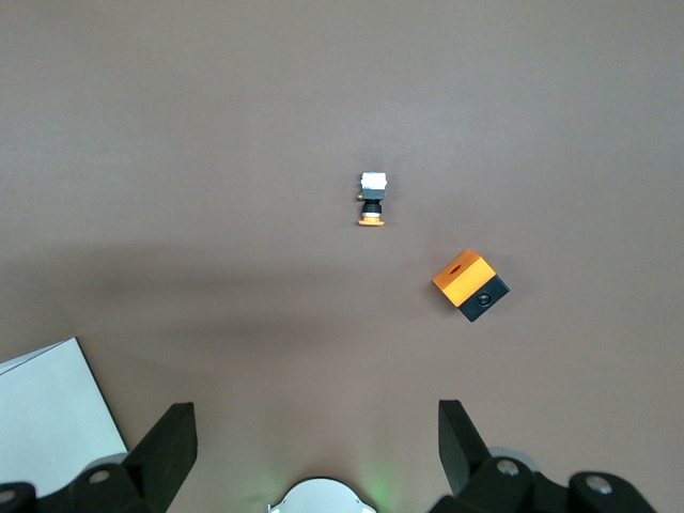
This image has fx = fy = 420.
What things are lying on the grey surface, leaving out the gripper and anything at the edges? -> There is a small white, blue-grey, black and yellow piece and an orange and black block.
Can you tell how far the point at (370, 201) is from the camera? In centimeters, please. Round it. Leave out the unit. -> 60
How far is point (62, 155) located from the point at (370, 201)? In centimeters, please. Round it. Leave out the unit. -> 47
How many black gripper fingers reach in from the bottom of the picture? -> Two fingers.
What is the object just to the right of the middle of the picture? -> It is a small block that is part orange and part black.
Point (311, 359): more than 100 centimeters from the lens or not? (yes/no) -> No
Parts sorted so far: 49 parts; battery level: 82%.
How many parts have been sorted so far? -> So far, 49 parts have been sorted.
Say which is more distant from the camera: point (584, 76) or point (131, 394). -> point (131, 394)
